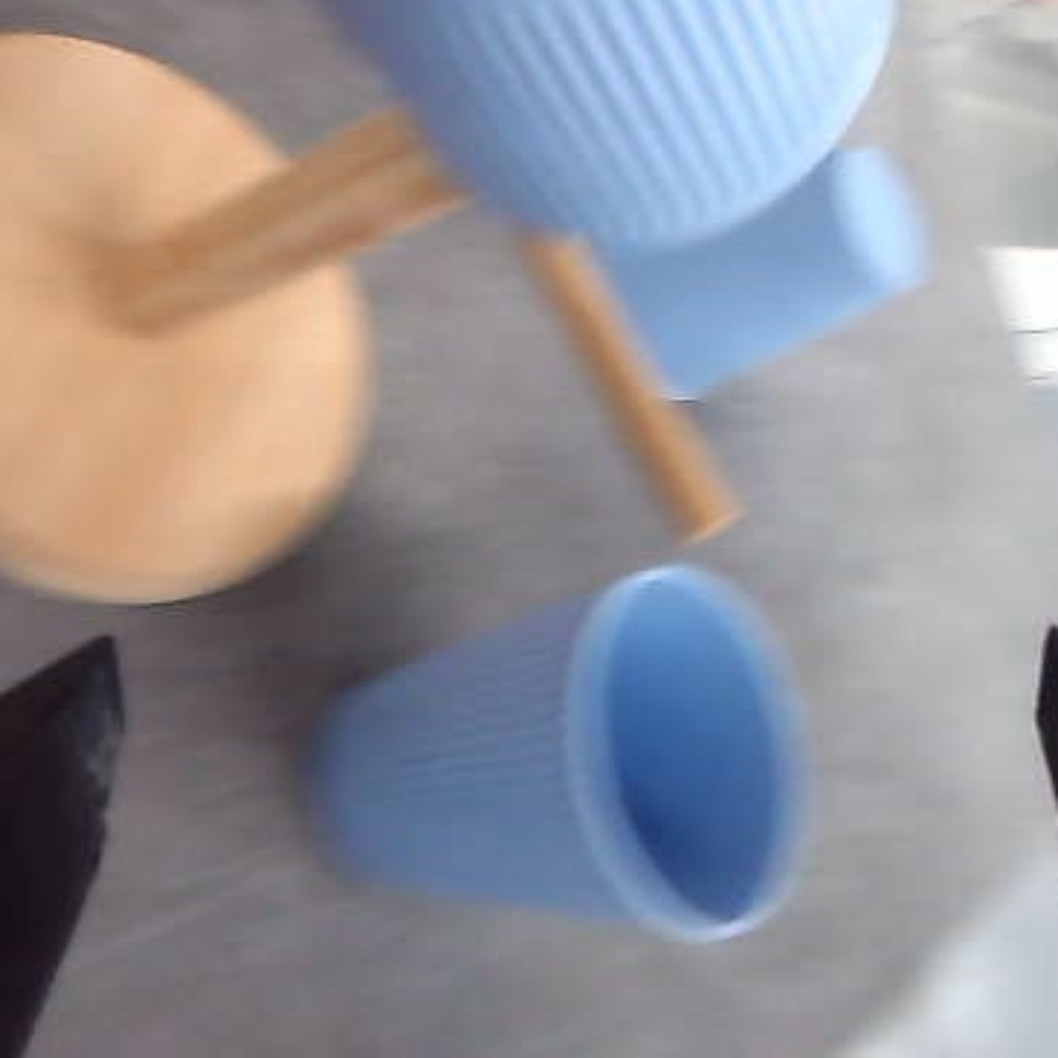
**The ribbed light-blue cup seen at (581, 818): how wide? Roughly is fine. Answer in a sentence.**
The ribbed light-blue cup seen at (581, 818) has a width of 68mm.

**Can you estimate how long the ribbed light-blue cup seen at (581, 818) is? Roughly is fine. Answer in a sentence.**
From one end to the other, the ribbed light-blue cup seen at (581, 818) is roughly 120mm.

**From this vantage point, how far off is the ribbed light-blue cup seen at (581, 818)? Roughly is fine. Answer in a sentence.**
From the viewpoint of this photo, the ribbed light-blue cup seen at (581, 818) is 267mm away.

